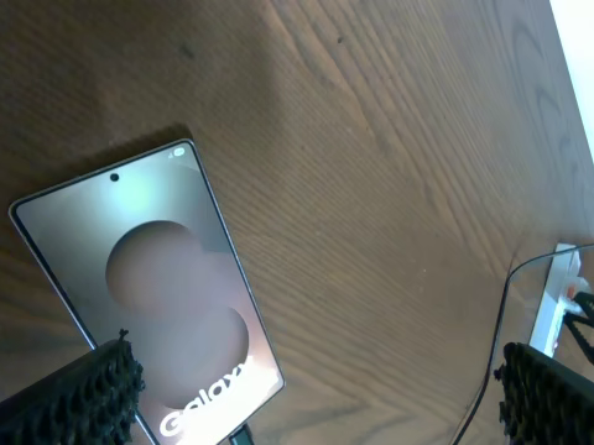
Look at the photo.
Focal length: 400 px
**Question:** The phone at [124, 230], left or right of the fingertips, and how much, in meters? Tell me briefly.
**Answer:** For the phone: 0.087 m left.

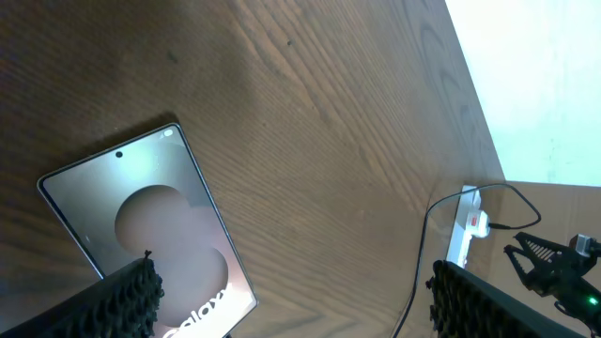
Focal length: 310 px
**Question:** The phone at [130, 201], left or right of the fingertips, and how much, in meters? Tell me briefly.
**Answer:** For the phone: 0.098 m left.

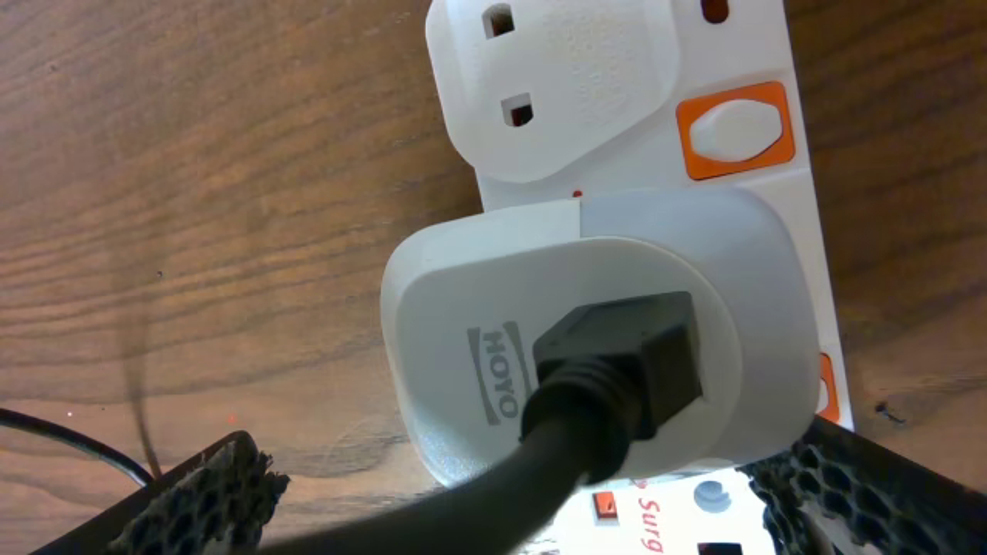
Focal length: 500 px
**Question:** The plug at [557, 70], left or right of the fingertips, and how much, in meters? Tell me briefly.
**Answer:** For the plug at [557, 70]: 0.013 m right.

